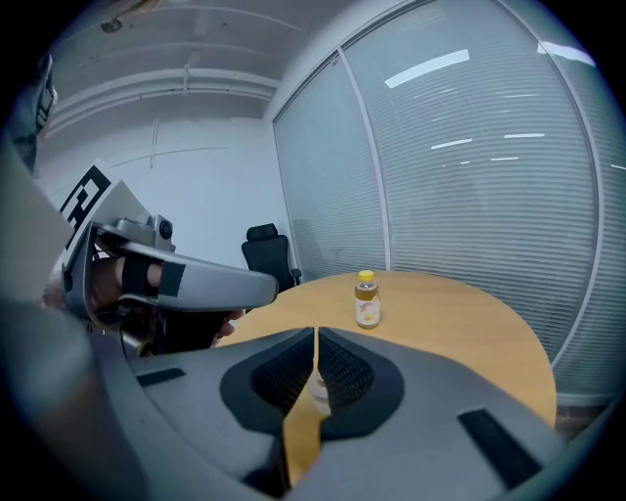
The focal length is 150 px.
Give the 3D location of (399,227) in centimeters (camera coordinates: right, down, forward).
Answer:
(45.5, -14.5, 73.1)

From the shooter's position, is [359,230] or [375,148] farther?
[359,230]

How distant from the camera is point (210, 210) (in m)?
1.34

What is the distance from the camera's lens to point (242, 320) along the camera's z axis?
0.53 metres

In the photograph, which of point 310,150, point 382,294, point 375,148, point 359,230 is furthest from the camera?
point 310,150

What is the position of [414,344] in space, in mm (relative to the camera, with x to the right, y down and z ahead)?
(250, 230, 299)

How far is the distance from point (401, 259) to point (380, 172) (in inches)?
19.57

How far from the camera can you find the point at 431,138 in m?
0.46

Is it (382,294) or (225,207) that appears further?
(225,207)

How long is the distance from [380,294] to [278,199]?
146.6cm

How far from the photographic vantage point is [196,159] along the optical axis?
1.18 metres

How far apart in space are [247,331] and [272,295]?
0.48 m

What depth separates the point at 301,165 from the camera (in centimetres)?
118.3

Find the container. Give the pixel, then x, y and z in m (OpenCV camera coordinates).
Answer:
[318, 388], at (0.005, 0.216, 0.189)

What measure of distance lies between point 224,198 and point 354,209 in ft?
4.47

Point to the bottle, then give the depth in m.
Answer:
(368, 299), 0.378 m

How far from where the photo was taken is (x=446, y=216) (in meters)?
0.53

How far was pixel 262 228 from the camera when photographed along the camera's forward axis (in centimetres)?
155.0

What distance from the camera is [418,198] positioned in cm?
61.3
